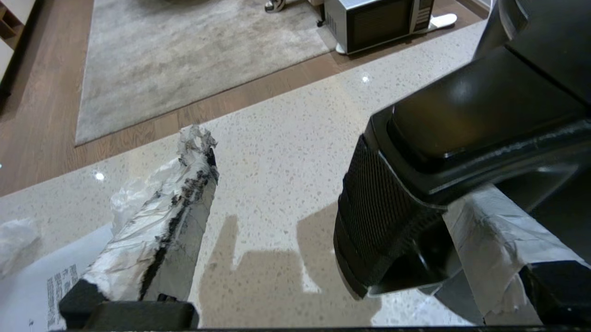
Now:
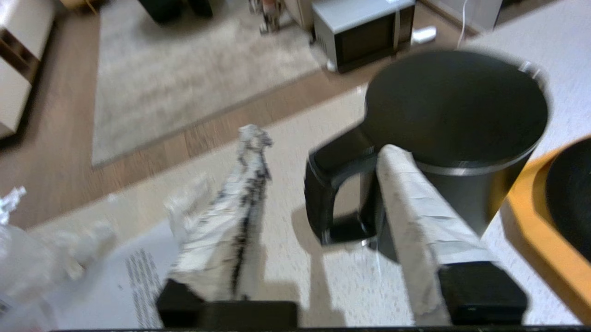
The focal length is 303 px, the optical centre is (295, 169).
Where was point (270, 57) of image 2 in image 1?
[275, 36]
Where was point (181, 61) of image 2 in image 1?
[178, 36]
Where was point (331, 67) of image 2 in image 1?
[340, 49]
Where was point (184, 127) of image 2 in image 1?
[177, 107]
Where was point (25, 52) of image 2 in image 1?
[9, 16]
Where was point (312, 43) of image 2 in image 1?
[320, 23]
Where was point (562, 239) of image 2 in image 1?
out of view
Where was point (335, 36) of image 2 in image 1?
[347, 13]
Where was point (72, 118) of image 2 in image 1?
[57, 91]
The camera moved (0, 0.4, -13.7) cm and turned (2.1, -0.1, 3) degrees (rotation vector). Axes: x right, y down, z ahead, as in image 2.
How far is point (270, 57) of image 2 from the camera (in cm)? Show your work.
In image 1: (275, 36)
Lens distortion: small
Corrected for the turn = (275, 36) rotated by (-2.1, 0.1, -3) degrees = (269, 50)
Disparity in y = 50 − 57 = -7 px, too small to triangulate
Depth by eye ≈ 217.0 cm
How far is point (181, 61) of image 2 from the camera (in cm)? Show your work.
In image 1: (178, 36)
Lens distortion: small
Corrected for the turn = (178, 36) rotated by (-2.1, 0.1, -3) degrees = (174, 55)
Disparity in x = 174 − 181 = -7 px, too small to triangulate
Depth by eye ≈ 236.3 cm
